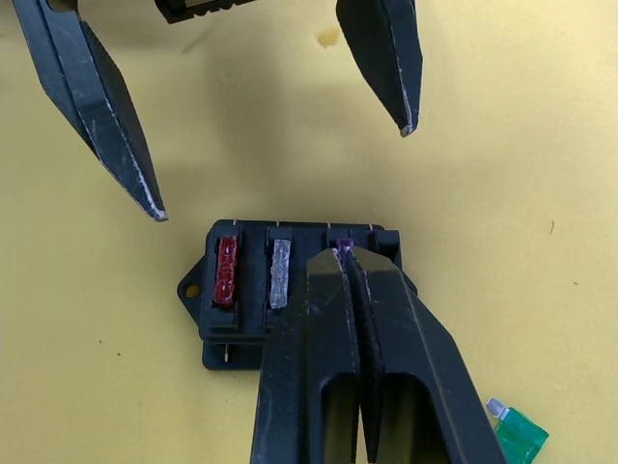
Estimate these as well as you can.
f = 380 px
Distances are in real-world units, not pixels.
Q1. How far does the spot at x=256, y=86 sit from the spot at x=98, y=75?
A1. 8 cm.

Q2. Estimate the distance that separates the spot at x=192, y=381 and the spot at x=352, y=162.
A2. 10 cm.

Q3. What depth does the camera see the spot at x=98, y=75 at?
A3. 9 cm.

Q4. Determine whether the spot at x=352, y=162 is positioned farther from the camera than the spot at x=118, y=340.
A4. Yes.

Q5. How far away from the viewer does the spot at x=119, y=256 sit?
A5. 13 cm.

